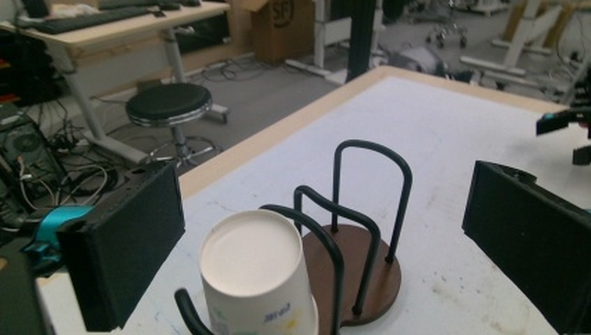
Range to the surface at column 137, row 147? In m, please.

About 1.60 m.

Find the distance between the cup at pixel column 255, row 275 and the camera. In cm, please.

Roughly 15 cm.

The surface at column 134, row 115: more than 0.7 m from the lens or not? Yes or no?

yes

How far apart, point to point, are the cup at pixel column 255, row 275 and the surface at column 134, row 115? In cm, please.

106 cm

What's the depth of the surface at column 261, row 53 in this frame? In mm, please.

The depth is 2594 mm.

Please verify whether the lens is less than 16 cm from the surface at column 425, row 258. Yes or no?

no

